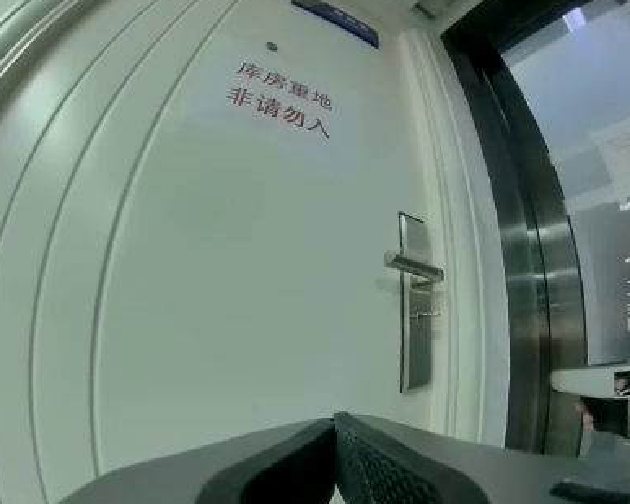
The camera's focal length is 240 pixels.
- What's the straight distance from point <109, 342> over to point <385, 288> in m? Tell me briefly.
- Straight line: 0.386 m.
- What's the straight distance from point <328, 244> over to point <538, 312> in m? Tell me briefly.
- Straight line: 0.570 m.
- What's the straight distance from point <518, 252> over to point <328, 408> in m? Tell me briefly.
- Straight line: 0.645 m.
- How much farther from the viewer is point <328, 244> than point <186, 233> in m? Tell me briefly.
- Point <328, 244> is 0.083 m farther back.
